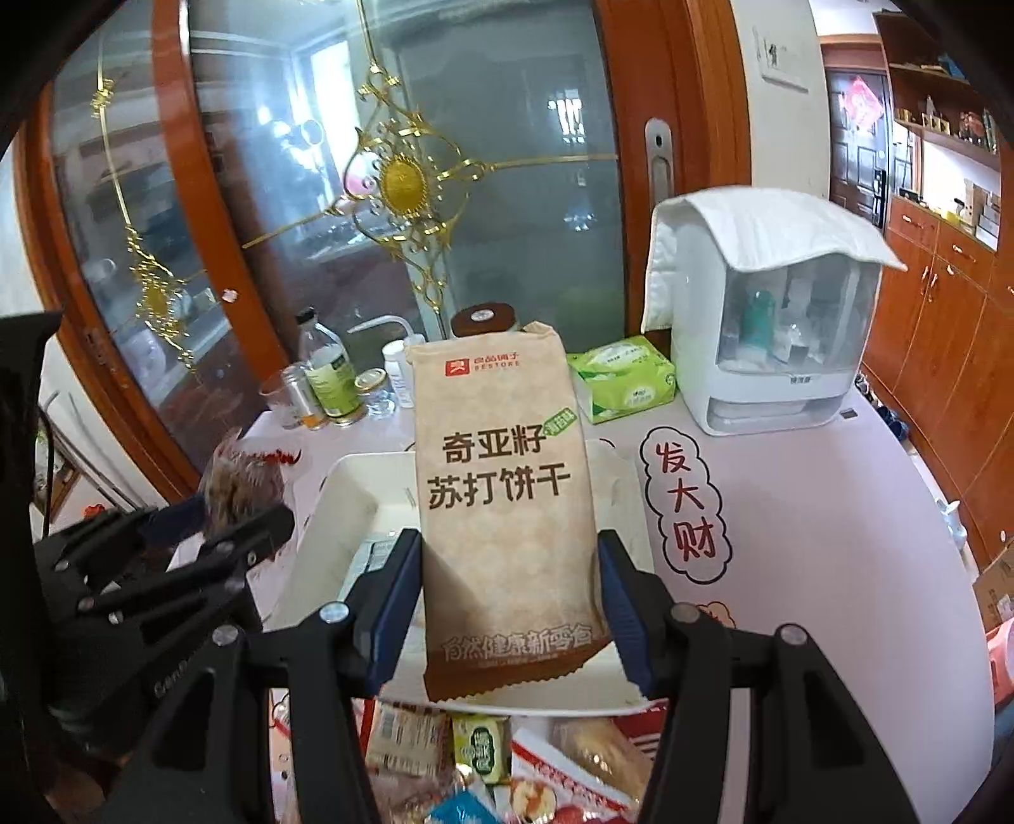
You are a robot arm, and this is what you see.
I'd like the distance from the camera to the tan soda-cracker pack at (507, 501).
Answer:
11.8 cm.
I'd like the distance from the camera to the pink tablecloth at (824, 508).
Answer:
34.2 cm.
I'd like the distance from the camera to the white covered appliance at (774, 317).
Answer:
35.5 cm.
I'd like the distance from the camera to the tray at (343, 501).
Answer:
40.1 cm.
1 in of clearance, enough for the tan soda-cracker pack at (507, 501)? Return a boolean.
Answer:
False
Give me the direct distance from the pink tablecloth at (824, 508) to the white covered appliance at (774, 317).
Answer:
Approximately 23.3 cm.
